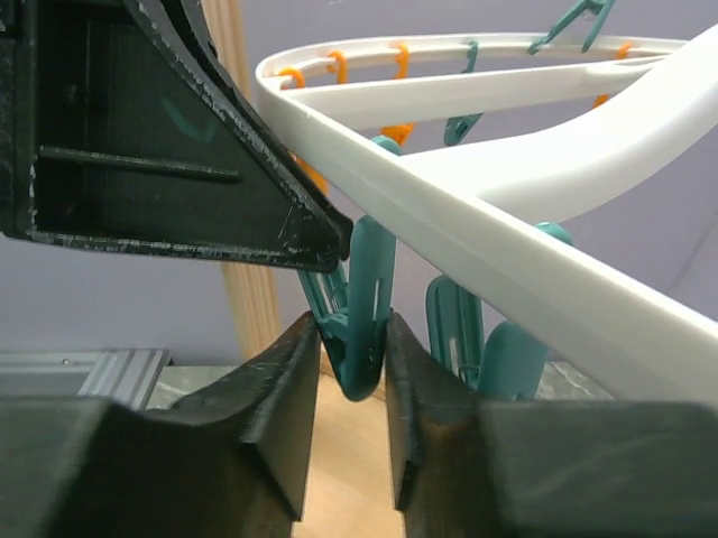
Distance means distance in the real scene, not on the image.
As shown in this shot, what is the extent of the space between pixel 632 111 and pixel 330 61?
0.127 m

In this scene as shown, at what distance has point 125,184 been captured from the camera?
119mm

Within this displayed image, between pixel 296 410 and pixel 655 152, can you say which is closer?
pixel 296 410

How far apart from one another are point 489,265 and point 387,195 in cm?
3.0

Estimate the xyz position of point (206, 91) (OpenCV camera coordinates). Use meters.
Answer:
(-0.042, -0.046, 0.114)

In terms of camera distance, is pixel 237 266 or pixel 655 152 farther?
pixel 237 266

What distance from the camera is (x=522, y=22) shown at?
1.358 feet

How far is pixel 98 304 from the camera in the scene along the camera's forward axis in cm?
59.4

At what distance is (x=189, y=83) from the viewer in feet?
0.373

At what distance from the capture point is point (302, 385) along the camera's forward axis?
107mm

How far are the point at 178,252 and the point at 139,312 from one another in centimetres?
55.5

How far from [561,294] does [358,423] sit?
1.698ft

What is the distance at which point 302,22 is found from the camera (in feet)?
1.343

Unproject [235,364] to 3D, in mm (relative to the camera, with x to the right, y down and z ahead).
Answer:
(-201, 149, 669)

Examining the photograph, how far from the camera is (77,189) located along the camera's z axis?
0.388 ft

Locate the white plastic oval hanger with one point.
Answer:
(505, 262)

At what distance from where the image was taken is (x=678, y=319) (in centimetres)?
6.6
